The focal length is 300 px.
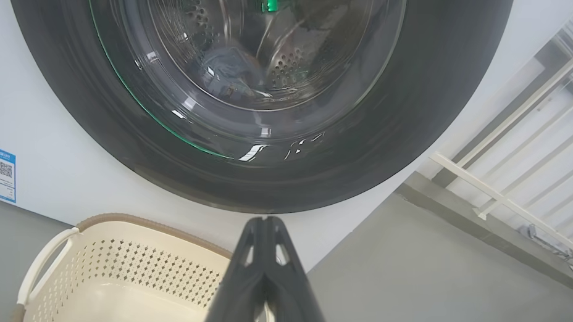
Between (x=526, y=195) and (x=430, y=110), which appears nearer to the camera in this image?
(x=430, y=110)

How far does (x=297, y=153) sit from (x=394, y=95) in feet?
0.428

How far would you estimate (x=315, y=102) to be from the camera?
1.244 ft

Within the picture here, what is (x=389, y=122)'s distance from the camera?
35.1 cm

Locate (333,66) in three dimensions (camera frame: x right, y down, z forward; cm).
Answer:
(5.6, -11.3, 36.6)

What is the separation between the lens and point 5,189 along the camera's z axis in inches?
16.39

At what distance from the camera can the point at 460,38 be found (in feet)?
0.987

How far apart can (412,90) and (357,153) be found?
9.3 centimetres

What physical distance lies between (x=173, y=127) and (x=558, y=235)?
79.88 inches

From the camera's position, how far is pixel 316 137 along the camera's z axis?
0.375 metres

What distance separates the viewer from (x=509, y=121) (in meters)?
1.279

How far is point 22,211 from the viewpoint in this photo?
451mm

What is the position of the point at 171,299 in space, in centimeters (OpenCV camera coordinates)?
(-19.5, 23.7, 49.0)

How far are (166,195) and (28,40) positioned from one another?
247 mm

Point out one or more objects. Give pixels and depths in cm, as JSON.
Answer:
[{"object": "white railing", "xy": [557, 159], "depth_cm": 134.5}]

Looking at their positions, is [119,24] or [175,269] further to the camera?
[175,269]

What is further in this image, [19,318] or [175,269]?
[175,269]

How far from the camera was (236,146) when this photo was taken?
0.374 meters
